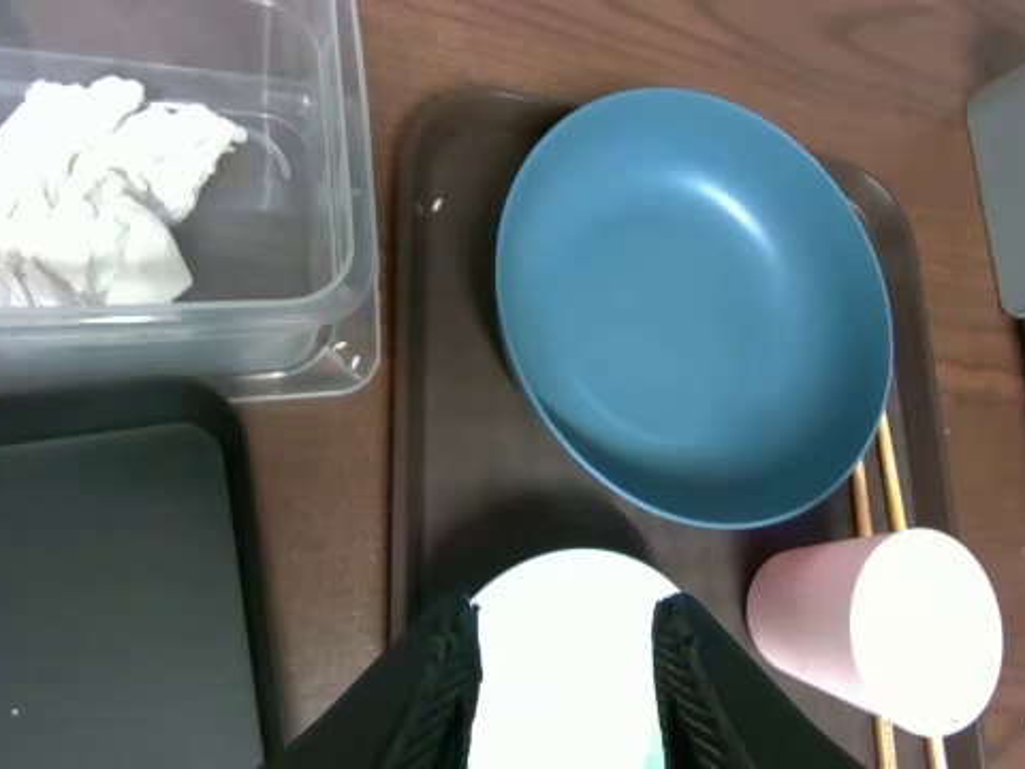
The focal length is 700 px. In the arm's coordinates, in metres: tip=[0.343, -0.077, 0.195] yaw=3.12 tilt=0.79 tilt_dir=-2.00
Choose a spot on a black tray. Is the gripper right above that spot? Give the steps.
Black tray: pixel (498, 503)
Spot straight below the gripper: (370, 584)
Offset right in the picture ≈ 0.052 m
Offset up in the picture ≈ 0.035 m
Picture right, in the arm's axes = (cos(yaw), sin(yaw)) = (cos(3.12), sin(3.12)) = (-1.000, 0.022)
Picture up, in the arm's axes = (-sin(yaw), cos(yaw)) = (-0.022, -1.000)
Move = offset right * picture right + offset up * picture up = 0.052 * (-1.000, 0.022) + 0.035 * (-0.022, -1.000) = (-0.053, -0.034) m
Goal = tip + move = (0.343, -0.077) + (-0.053, -0.034) = (0.290, -0.111) m
Distance to move = sqrt((-0.053)^2 + (-0.034)^2) = 0.063 m
Lined up (within 0.02 m)? 0.063 >= 0.02, so no
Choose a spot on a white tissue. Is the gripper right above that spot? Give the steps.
White tissue: pixel (33, 231)
Spot straight below the gripper: (370, 584)
Offset right in the picture ≈ -0.128 m
Offset up in the picture ≈ 0.119 m
Picture right, in the arm's axes = (cos(yaw), sin(yaw)) = (cos(3.12), sin(3.12)) = (-1.000, 0.022)
Picture up, in the arm's axes = (-sin(yaw), cos(yaw)) = (-0.022, -1.000)
Move = offset right * picture right + offset up * picture up = -0.128 * (-1.000, 0.022) + 0.119 * (-0.022, -1.000) = (0.125, -0.122) m
Goal = tip + move = (0.343, -0.077) + (0.125, -0.122) = (0.468, -0.199) m
Distance to move = sqrt(0.125^2 + (-0.122)^2) = 0.175 m
Lined up (within 0.02 m)? 0.175 >= 0.02, so no
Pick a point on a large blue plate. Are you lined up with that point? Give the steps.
Large blue plate: pixel (692, 297)
Spot straight below the gripper: (370, 584)
Offset right in the picture ≈ 0.150 m
Offset up in the picture ≈ 0.142 m
Picture right, in the arm's axes = (cos(yaw), sin(yaw)) = (cos(3.12), sin(3.12)) = (-1.000, 0.022)
Picture up, in the arm's axes = (-sin(yaw), cos(yaw)) = (-0.022, -1.000)
Move = offset right * picture right + offset up * picture up = 0.150 * (-1.000, 0.022) + 0.142 * (-0.022, -1.000) = (-0.153, -0.139) m
Goal = tip + move = (0.343, -0.077) + (-0.153, -0.139) = (0.190, -0.216) m
Distance to move = sqrt((-0.153)^2 + (-0.139)^2) = 0.207 m
Lined up (within 0.02 m)? 0.207 >= 0.02, so no
